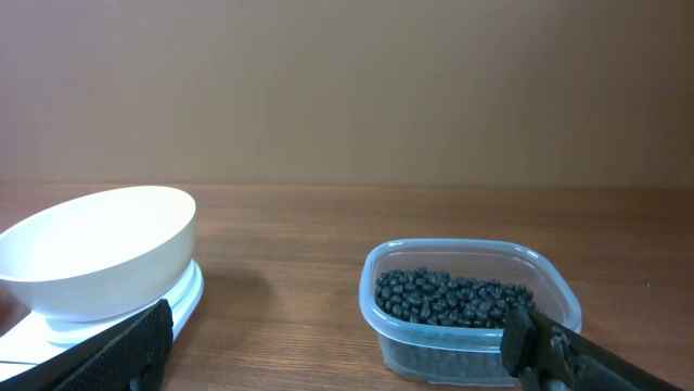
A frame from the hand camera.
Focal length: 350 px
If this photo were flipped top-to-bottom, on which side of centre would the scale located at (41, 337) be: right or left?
Left

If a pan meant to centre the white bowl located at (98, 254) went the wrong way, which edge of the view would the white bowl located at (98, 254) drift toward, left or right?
Left

